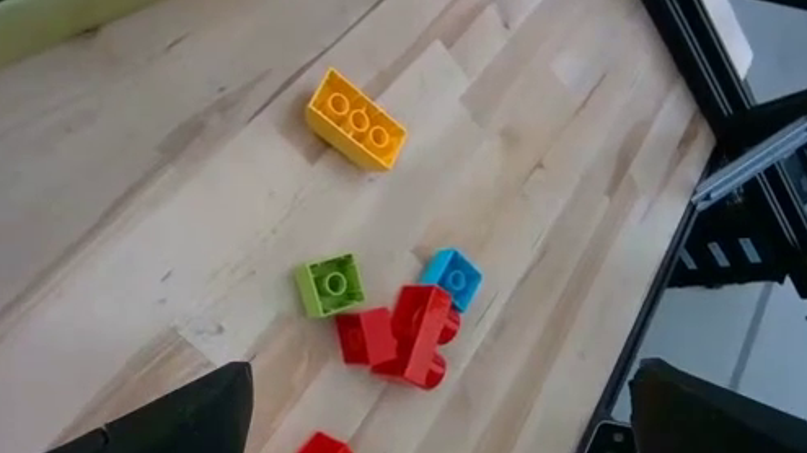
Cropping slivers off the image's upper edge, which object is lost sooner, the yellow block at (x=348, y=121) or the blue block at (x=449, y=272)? the yellow block
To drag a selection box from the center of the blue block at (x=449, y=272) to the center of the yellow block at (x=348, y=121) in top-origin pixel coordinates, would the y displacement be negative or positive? negative
